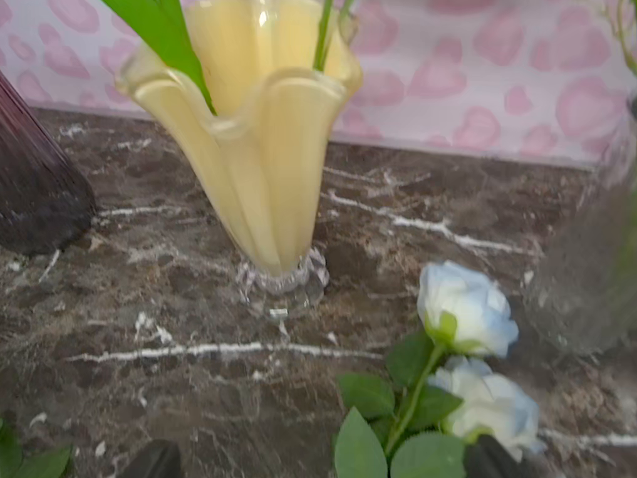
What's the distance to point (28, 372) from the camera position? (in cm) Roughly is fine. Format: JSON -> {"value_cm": 37}
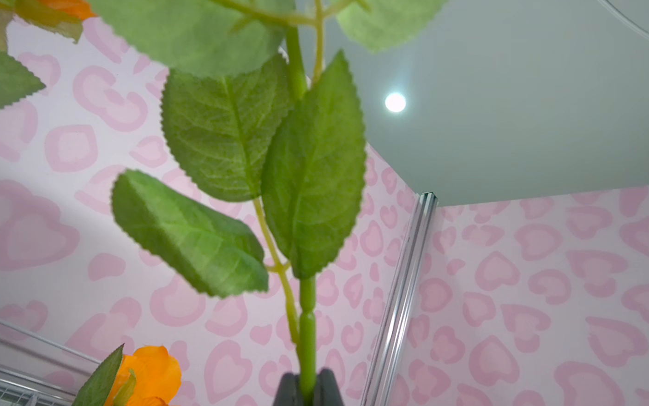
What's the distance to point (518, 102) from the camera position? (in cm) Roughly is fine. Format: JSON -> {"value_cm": 49}
